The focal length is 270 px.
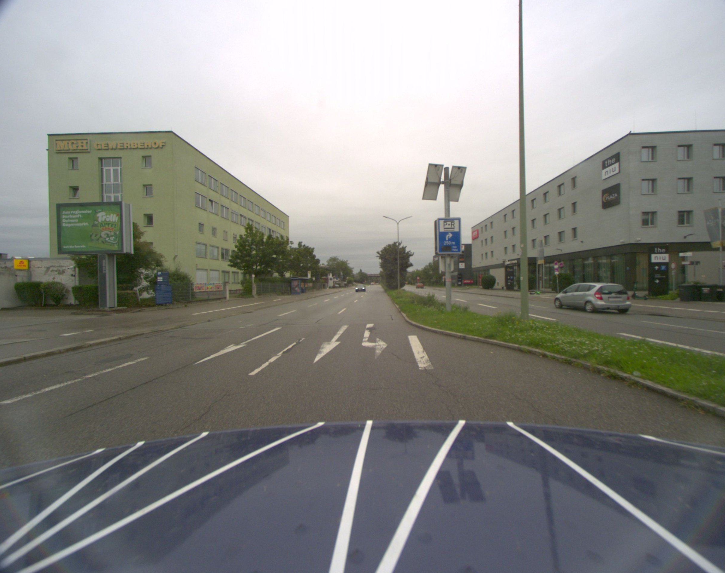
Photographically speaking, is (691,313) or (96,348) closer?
(96,348)

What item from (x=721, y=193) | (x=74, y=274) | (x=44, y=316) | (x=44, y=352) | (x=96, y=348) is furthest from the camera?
(x=721, y=193)

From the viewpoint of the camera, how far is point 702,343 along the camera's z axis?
22.5 ft

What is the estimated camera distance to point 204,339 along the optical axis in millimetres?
9487

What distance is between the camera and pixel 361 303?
22026 mm

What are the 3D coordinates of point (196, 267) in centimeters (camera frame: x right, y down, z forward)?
(-2102, -243, 3534)

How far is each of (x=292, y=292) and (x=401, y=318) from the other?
32.3 metres

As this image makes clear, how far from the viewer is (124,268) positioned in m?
17.6

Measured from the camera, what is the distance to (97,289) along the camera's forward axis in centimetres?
1745

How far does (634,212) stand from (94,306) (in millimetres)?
44024

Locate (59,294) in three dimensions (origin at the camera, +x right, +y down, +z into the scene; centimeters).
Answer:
(-1898, 47, 1782)

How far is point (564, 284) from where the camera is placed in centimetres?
2848

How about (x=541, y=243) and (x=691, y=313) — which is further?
(x=541, y=243)

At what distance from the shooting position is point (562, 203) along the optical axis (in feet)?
115

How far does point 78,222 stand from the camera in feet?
50.4

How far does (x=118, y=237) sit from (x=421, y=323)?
54.8 ft

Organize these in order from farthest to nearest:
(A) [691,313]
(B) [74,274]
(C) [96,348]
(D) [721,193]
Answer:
(D) [721,193] → (B) [74,274] → (A) [691,313] → (C) [96,348]

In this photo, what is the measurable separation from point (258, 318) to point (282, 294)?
23.3 meters

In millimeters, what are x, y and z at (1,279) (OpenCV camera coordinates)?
(-21641, -449, 17094)

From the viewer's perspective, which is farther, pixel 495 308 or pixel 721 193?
pixel 721 193

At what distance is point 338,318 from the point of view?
1341 centimetres

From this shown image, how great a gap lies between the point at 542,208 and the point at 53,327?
49654 millimetres

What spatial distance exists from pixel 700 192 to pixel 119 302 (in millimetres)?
47958
